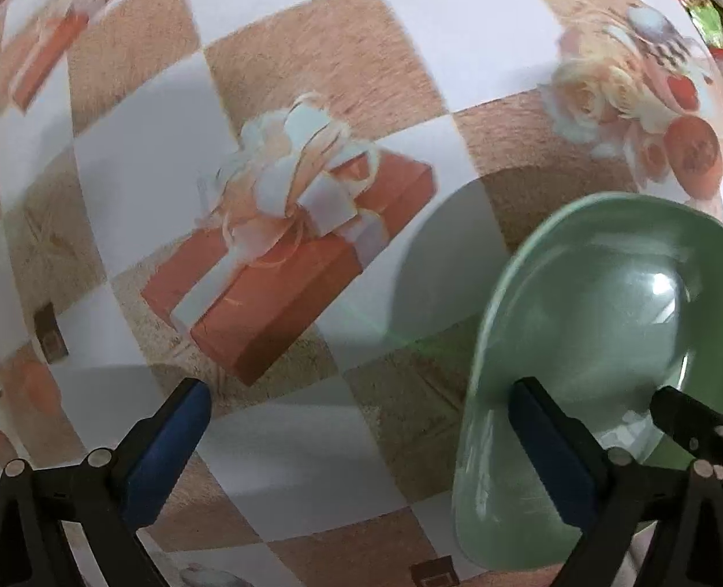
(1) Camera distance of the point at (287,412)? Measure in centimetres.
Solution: 10.4
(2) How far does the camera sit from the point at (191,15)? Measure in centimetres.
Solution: 8.0
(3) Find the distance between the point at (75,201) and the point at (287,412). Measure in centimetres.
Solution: 10.1
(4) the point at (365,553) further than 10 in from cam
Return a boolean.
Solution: false
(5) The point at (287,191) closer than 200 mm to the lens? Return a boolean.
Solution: true
